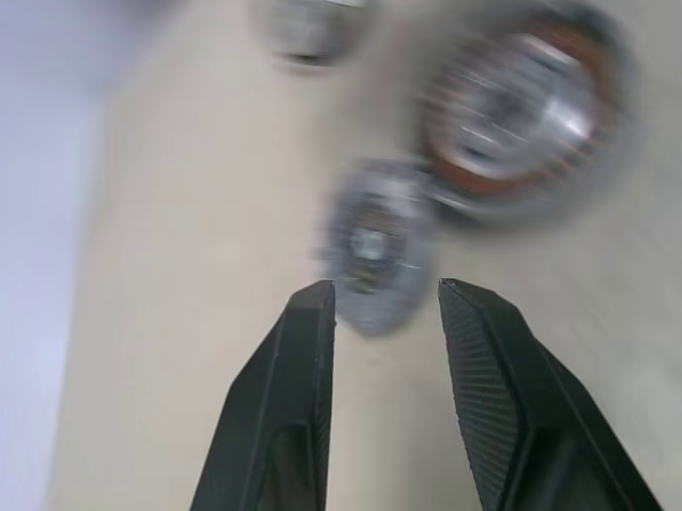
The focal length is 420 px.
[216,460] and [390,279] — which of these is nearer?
[216,460]

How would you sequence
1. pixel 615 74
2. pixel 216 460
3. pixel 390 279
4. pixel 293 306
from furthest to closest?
pixel 390 279, pixel 615 74, pixel 293 306, pixel 216 460

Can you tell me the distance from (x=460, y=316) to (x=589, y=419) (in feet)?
0.100

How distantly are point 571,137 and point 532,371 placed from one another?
0.122 metres

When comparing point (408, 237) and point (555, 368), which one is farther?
point (408, 237)

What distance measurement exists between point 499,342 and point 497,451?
1.8cm

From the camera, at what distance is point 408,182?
203 mm

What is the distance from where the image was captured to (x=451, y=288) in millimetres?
95

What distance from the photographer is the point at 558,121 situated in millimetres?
158

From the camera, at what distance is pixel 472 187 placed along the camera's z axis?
0.177 meters

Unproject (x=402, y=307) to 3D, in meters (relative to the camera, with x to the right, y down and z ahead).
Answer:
(0.027, 0.023, 0.188)

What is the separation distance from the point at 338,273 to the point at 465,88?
0.347ft

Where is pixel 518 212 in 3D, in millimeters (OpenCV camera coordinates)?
(70, -17, 165)

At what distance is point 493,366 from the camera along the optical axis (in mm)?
69

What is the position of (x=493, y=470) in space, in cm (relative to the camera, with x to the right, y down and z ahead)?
(2.5, 3.6, 7.0)

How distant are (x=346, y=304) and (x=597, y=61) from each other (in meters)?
0.145

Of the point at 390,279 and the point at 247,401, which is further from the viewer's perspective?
the point at 390,279

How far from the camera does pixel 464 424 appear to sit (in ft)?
0.283

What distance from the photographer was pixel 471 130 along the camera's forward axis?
181 millimetres

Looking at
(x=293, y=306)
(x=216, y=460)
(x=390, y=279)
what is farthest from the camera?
(x=390, y=279)

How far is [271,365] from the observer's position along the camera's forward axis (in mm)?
69

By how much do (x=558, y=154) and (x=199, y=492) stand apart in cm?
15.9

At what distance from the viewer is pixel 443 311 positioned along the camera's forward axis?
102 millimetres
